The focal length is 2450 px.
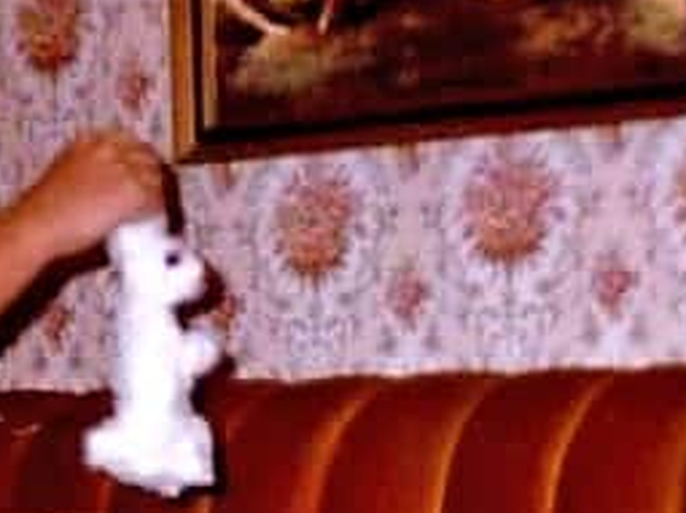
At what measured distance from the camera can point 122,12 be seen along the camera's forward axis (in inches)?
147

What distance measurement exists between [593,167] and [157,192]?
1159mm

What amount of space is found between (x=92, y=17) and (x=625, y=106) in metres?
0.97

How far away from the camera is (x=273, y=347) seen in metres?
3.52

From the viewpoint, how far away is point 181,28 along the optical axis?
3.62 m

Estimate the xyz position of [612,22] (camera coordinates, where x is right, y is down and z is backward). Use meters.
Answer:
(0.35, -0.30, -3.21)

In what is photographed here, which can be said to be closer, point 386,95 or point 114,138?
point 114,138

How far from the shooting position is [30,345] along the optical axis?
12.5 feet

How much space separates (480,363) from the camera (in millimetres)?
3326

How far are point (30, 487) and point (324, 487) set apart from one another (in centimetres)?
48

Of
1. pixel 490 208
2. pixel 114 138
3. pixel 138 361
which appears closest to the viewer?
pixel 114 138

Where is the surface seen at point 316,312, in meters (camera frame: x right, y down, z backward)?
(-0.04, 0.08, -3.48)

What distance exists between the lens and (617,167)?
321 centimetres

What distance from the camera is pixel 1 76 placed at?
12.8ft

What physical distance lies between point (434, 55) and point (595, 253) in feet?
1.22

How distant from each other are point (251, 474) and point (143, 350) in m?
0.61

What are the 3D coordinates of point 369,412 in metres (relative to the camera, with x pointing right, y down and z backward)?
(0.03, 0.20, -3.13)

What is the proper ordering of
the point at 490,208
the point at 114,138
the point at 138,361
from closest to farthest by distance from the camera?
the point at 114,138, the point at 138,361, the point at 490,208

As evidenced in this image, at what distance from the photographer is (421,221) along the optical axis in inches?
134

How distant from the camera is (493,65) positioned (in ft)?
10.9

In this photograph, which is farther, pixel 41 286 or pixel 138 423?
pixel 41 286

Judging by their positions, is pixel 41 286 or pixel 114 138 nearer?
pixel 114 138

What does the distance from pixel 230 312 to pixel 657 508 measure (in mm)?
944
